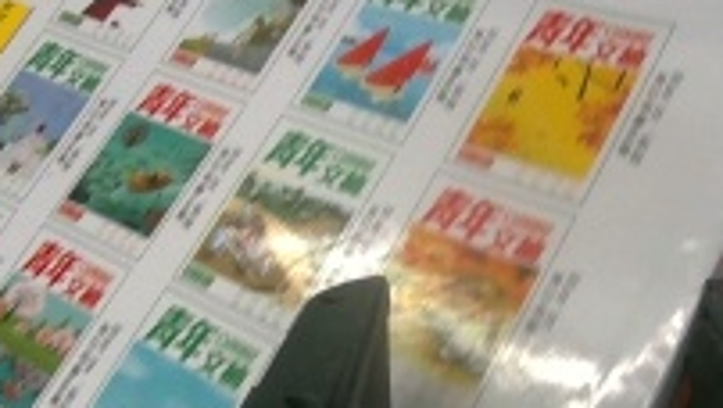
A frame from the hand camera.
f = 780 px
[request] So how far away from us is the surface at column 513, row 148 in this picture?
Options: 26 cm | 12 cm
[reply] 12 cm
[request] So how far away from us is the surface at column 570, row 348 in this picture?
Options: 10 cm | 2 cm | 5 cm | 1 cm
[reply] 10 cm
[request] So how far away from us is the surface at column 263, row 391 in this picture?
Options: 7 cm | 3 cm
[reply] 7 cm
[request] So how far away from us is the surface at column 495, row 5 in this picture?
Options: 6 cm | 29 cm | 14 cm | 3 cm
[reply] 14 cm
